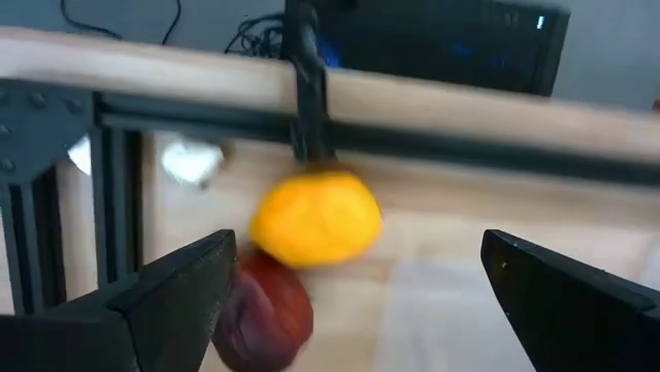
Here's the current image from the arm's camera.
**So the gripper's too far from the red onion near <262, 312> — which way should it move in the image, up or down?
A) up
B) down**
B)

**The red onion near <262, 312> is the goal: which vertical direction on screen gets the yellow fruit near <316, 218> there?
A) down
B) up**
A)

**Does the gripper have to shift right to be in line with the yellow fruit near <316, 218>, which stays put?
A) No
B) Yes**
A)

**In image coordinates, is the end effector's position right of the red onion near <262, 312>?
A) No
B) Yes**
B)

